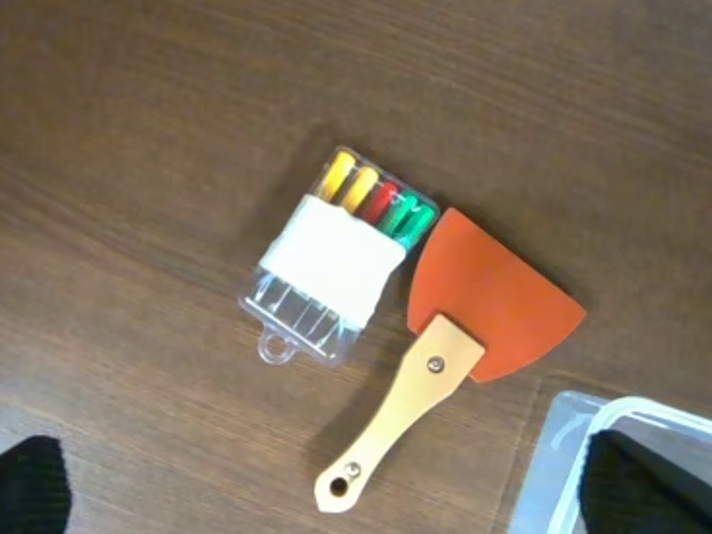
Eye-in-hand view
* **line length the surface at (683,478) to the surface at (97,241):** 369 mm
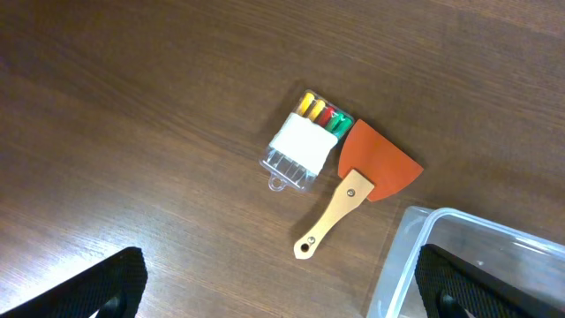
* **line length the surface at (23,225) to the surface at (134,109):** 237 mm
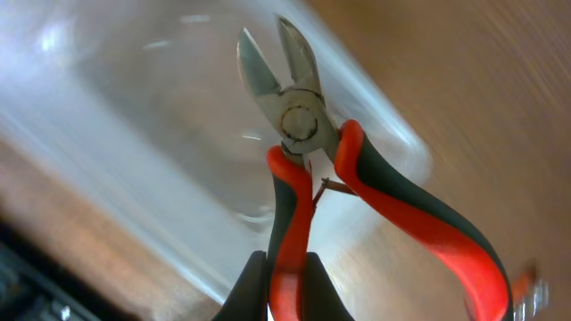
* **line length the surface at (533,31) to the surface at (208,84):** 307 mm
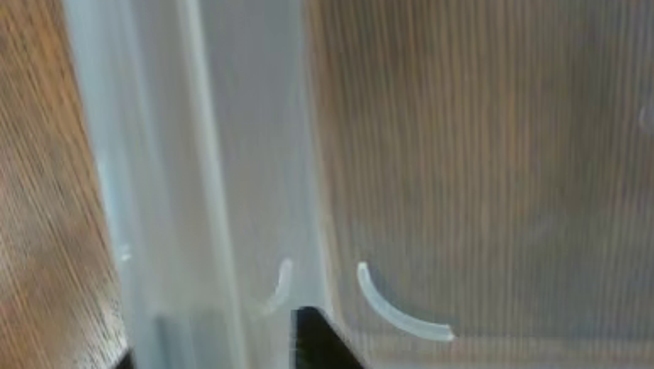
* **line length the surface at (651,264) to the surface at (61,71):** 177 mm
